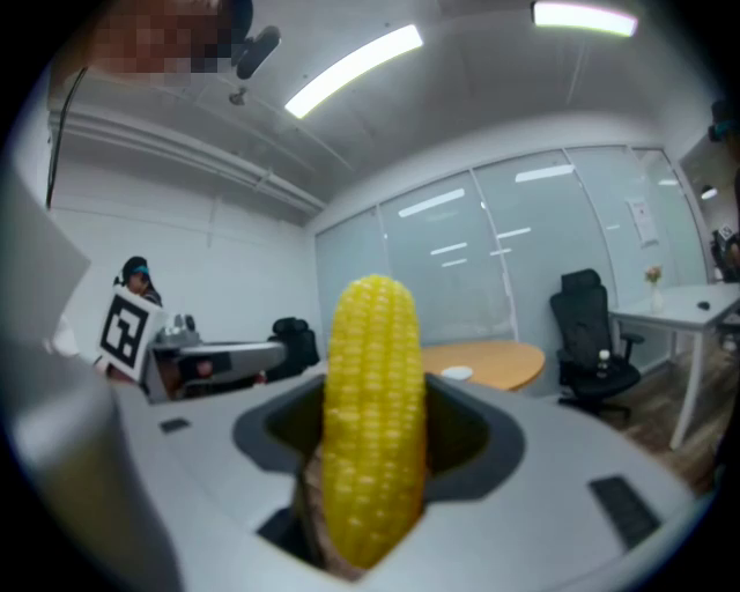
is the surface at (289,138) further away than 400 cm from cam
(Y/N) N
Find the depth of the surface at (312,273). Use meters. 2.494 m
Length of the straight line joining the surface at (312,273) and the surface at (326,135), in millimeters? 2075 mm
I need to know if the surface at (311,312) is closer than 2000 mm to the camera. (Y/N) N
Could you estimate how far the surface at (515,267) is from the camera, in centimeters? 123.3 cm
